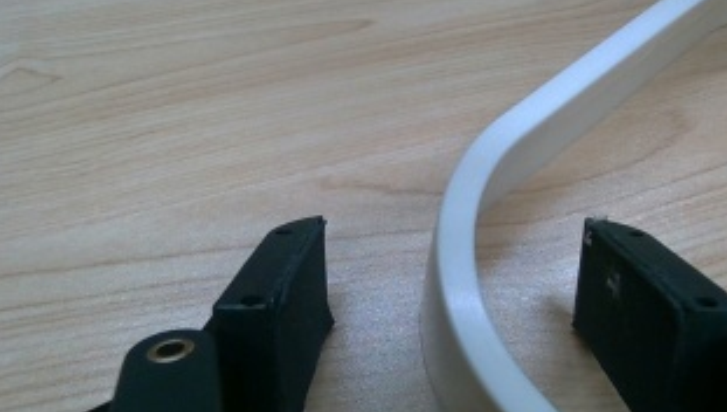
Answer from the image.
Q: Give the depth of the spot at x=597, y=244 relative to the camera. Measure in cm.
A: 8.2 centimetres
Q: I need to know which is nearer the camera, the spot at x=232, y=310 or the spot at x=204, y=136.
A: the spot at x=232, y=310
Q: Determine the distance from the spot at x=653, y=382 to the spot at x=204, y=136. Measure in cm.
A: 11.7 centimetres
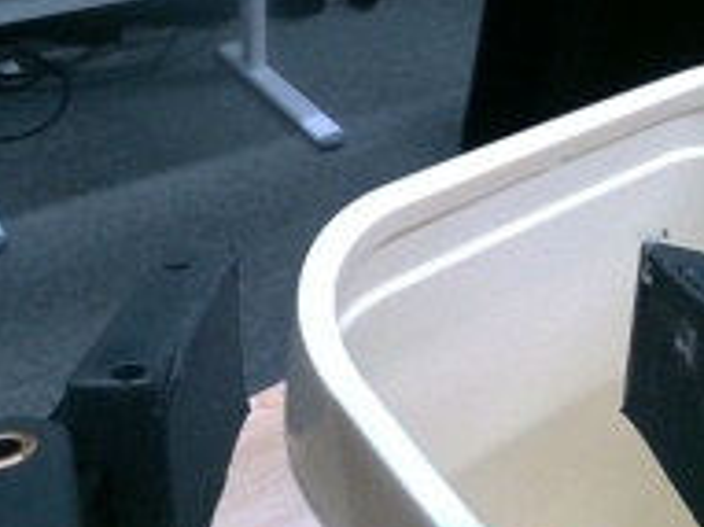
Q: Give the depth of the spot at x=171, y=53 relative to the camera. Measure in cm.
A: 205.1 centimetres
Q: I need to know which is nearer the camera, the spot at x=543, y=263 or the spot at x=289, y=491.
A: the spot at x=543, y=263
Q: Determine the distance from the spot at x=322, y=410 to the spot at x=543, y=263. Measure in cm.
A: 9.8 centimetres
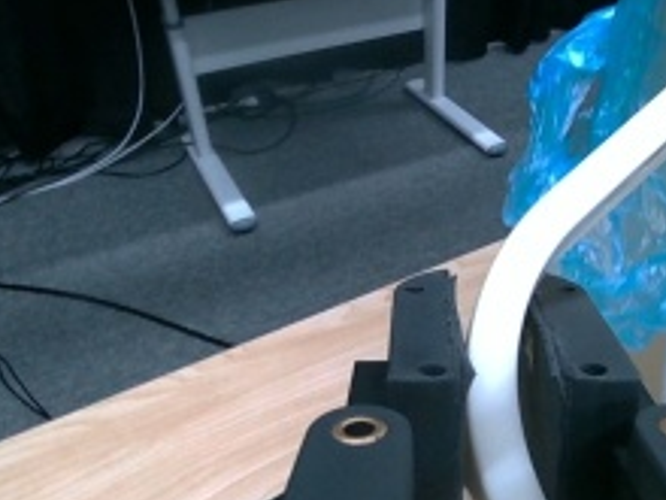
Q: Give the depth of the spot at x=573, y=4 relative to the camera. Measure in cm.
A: 244.5 centimetres
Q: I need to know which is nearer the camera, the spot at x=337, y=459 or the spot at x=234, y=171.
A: the spot at x=337, y=459
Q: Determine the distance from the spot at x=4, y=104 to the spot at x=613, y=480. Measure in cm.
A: 205.2 centimetres
